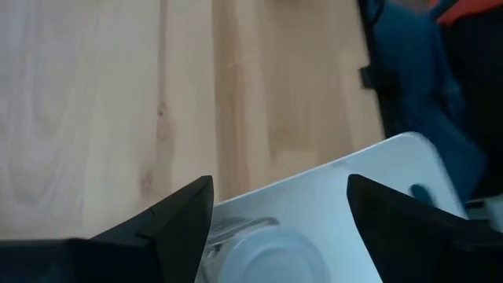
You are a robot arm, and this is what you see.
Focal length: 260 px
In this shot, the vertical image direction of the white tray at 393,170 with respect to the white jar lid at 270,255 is up.
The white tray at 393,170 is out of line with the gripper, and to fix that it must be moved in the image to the left.
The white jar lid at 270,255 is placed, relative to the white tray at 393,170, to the left in this shot.
